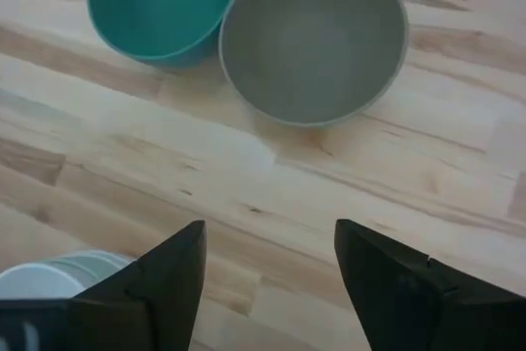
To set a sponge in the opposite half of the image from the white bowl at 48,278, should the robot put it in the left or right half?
right

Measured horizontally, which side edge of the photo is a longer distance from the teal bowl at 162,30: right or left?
right

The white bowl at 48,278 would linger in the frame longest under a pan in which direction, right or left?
left

